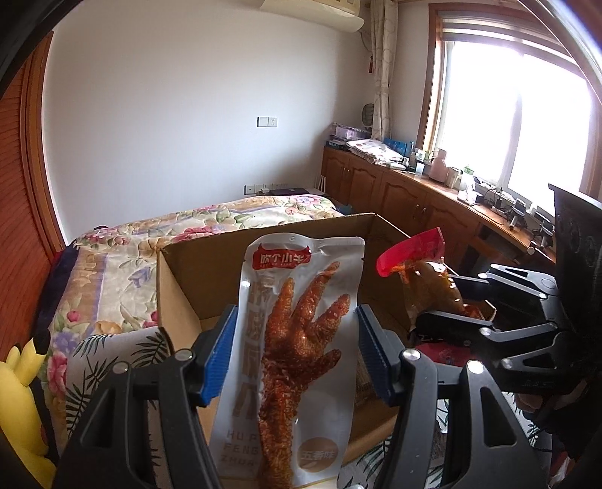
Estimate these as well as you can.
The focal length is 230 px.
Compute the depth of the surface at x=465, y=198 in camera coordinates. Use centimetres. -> 105.8 centimetres
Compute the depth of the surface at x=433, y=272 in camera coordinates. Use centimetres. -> 13.7 centimetres
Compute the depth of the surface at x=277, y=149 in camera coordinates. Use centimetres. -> 187.5 centimetres
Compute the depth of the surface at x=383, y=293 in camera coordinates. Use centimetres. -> 34.6 centimetres
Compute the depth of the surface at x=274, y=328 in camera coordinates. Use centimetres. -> 10.4 centimetres
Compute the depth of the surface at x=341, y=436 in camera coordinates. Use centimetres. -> 7.5 centimetres
